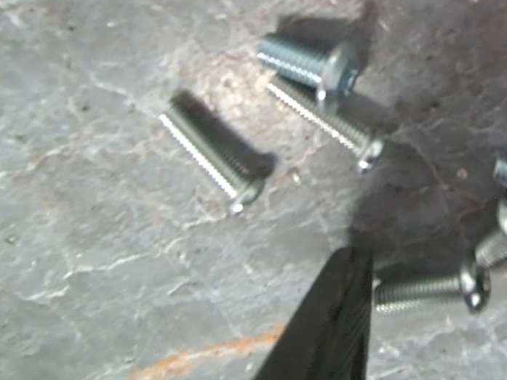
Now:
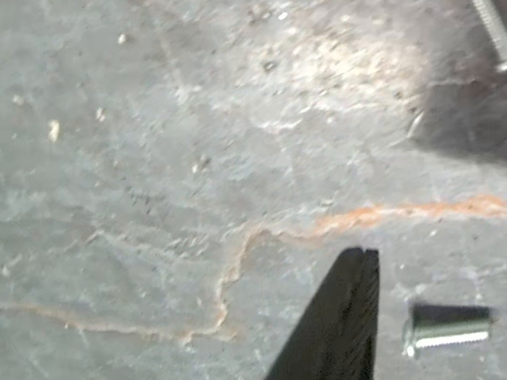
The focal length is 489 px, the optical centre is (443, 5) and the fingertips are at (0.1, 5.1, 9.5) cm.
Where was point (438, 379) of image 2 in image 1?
out of view
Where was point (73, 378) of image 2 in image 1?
out of view
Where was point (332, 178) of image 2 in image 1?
[125, 334]
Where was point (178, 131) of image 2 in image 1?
out of view
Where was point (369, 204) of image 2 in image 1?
[173, 352]
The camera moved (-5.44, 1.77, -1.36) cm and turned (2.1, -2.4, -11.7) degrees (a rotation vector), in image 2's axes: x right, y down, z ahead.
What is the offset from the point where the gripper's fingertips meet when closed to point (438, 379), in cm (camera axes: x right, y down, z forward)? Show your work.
Same point in image 1: out of view, so can't triangulate
Estimated depth ≈ 14.4 cm
Right of the camera ≈ -0.1 cm
Down from the camera ≈ 10.3 cm
From the fingertips = (right, down, depth) − fingertips = (-0.1, 10.3, 14.4) − (0.1, 5.1, 9.5) = (-0.2, 5.2, 4.9) cm
Between the fingers? no
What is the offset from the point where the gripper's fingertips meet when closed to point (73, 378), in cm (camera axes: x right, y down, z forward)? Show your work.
Same point in image 1: out of view, so can't triangulate
Estimated depth ≈ 17.9 cm
Right of the camera ≈ -13.6 cm
Down from the camera ≈ 12.8 cm
From the fingertips = (right, down, depth) − fingertips = (-13.6, 12.8, 17.9) − (0.1, 5.1, 9.5) = (-13.7, 7.7, 8.4) cm
Between the fingers? no
